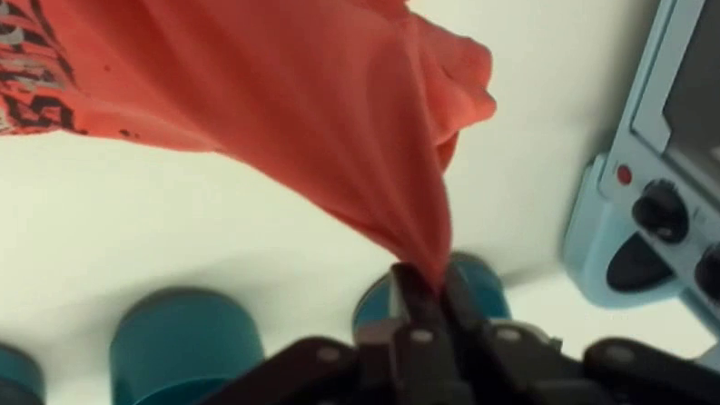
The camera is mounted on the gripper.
[INFO] range to the point at x=522, y=320: 24 inches.
[INFO] true distance the point at x=352, y=47 to the point at x=626, y=360: 4 inches.
[INFO] range to the point at x=352, y=47: 7 inches.
[INFO] distance camera to the point at x=626, y=360: 5 inches.
[INFO] the point at x=567, y=365 vs the point at x=147, y=314 nearer: The point at x=567, y=365.
[INFO] the point at x=0, y=187 depth from viewpoint: 14 inches.
